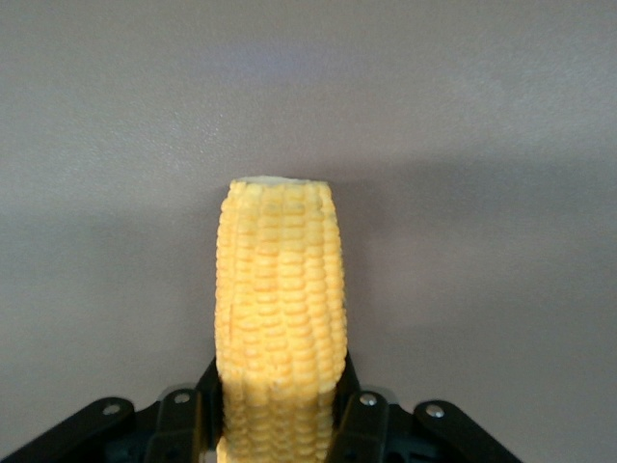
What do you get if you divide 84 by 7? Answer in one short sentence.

84 divided by 7 is 12.

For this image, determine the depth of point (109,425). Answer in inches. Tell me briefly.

4.0 in.

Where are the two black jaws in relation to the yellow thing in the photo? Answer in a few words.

On either side of it

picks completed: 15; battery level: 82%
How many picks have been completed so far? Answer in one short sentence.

15 picks have been completed.

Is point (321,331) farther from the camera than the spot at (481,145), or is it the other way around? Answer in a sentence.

The spot at (481,145) is farther.

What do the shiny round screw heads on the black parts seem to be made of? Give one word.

Metal

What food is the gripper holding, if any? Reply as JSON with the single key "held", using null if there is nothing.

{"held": "corn cob"}

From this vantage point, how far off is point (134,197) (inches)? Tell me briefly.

Somewhere near 6.0 in.

